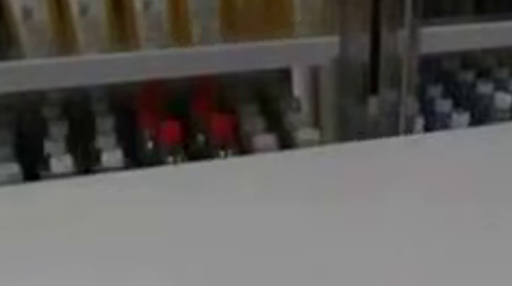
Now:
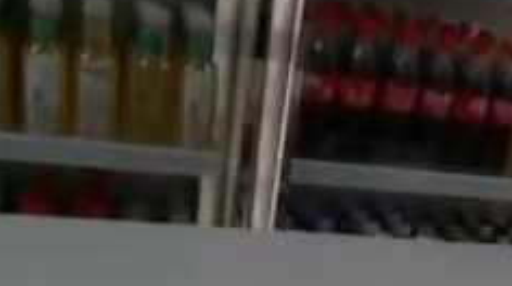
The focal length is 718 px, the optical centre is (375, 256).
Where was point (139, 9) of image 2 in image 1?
out of view
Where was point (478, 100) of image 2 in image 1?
out of view
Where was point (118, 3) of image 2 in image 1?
out of view
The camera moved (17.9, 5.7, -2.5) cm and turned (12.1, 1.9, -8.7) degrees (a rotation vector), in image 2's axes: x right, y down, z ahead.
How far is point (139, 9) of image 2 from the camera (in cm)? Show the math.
In image 1: out of view, so can't triangulate
Depth ~ 103.9 cm
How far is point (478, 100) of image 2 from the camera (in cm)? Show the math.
In image 1: out of view, so can't triangulate
Depth ~ 123.9 cm
